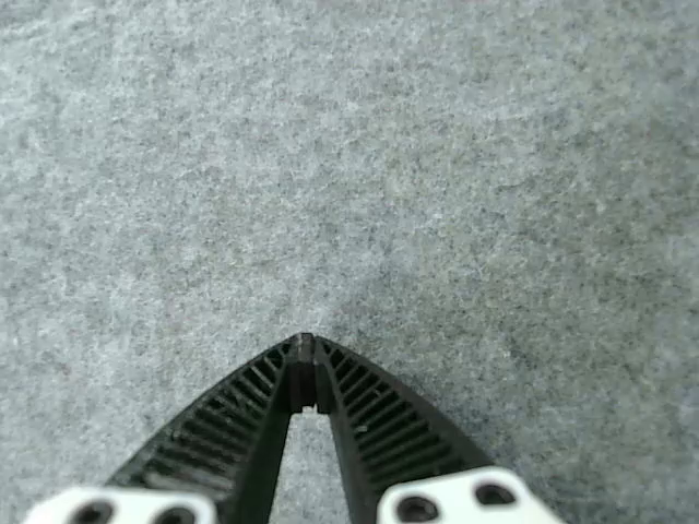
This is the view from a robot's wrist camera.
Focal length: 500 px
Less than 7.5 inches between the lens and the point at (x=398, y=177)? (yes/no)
Yes
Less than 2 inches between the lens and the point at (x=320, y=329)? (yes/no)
No
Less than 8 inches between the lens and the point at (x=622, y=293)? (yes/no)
Yes
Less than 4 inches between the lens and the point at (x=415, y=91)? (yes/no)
No
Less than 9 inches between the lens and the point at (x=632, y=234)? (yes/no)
Yes
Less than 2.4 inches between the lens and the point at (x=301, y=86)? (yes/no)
No
